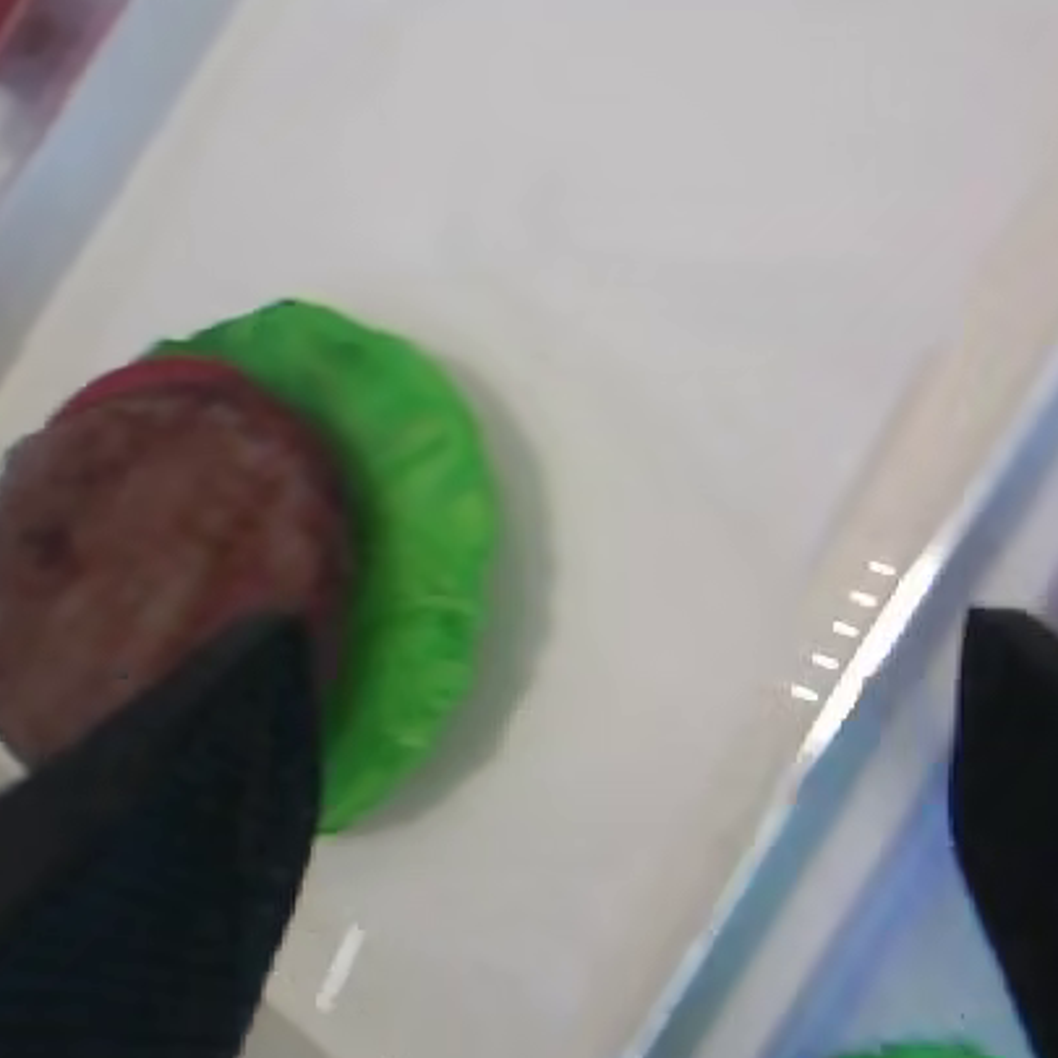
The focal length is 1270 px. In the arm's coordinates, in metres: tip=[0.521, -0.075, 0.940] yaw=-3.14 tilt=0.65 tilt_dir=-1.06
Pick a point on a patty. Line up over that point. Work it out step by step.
Patty: pixel (150, 562)
Where the gripper would land: (879, 677)
Offset right in the image ~ -0.145 m
Offset up in the image ~ 0.022 m
Image right, in the arm's axes = (cos(yaw), sin(yaw)) = (cos(-3.14), sin(-3.14)) = (-1.000, -0.002)
Image up, in the arm's axes = (-sin(yaw), cos(yaw)) = (0.002, -1.000)
Move = offset right * image right + offset up * image up = -0.145 * (-1.000, -0.002) + 0.022 * (0.002, -1.000) = (0.145, -0.022) m
New position = tip + move = (0.521, -0.075) + (0.145, -0.022) = (0.666, -0.097) m
Length of the move = sqrt(0.145**2 + (-0.022)**2) = 0.147 m
Lined up before the move (within 0.02 m)? 0.147 >= 0.02, so no
